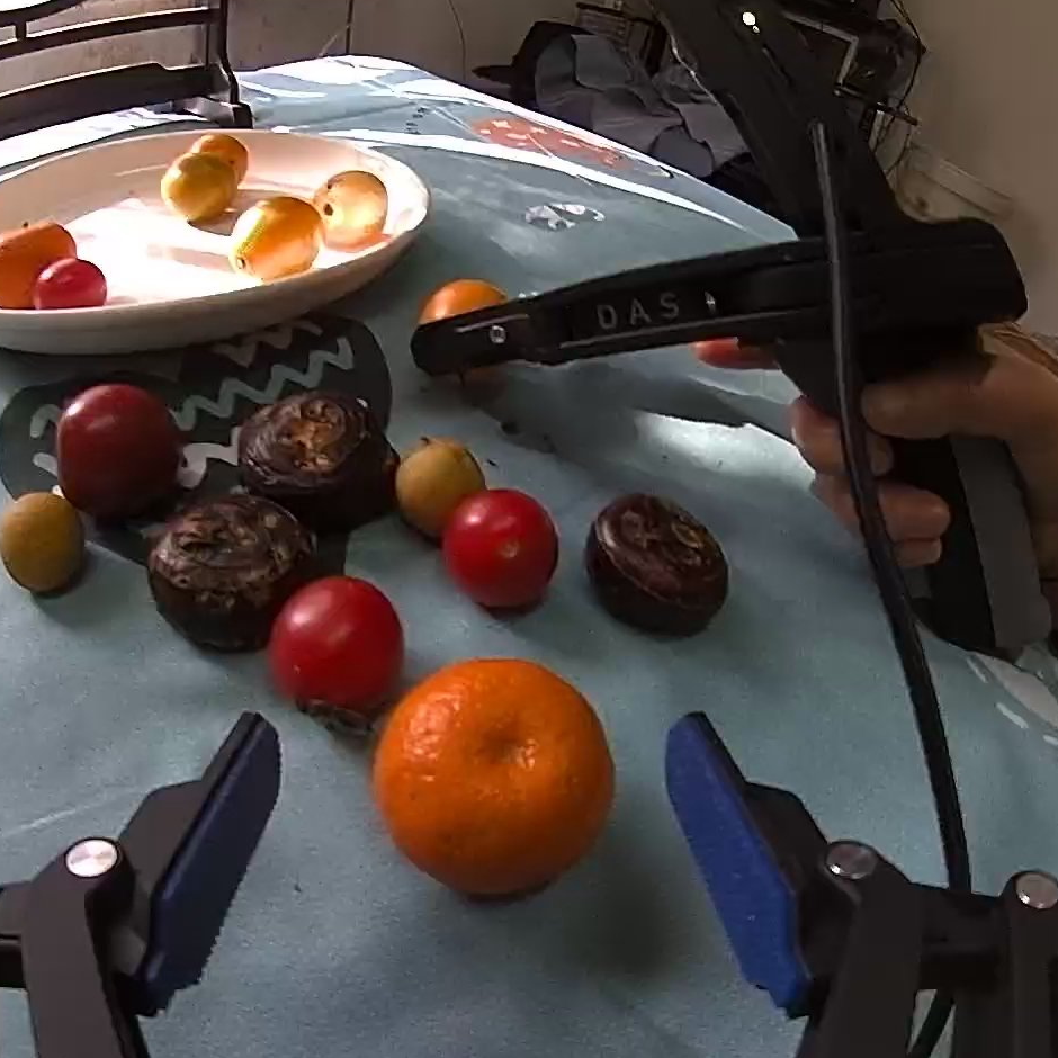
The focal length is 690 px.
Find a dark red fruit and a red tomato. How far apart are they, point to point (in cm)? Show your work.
Dark red fruit: pixel (118, 439), depth ≈ 16.8 cm
Red tomato: pixel (500, 541), depth ≈ 16.7 cm
Gap in the image plane ≈ 10.5 cm
Depth gap = 16.8 - 16.7 = 0.1 cm
Total distance = √(gap in the image plane² + depth gap²) = √(10.5² + 0.1²) = 10.5 cm
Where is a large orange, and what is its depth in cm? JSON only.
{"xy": [493, 774], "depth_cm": 11.3}
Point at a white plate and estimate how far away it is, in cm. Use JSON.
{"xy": [180, 307], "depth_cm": 20.2}
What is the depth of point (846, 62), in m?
1.006
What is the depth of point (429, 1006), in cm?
11.1
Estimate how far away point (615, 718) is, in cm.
16.3
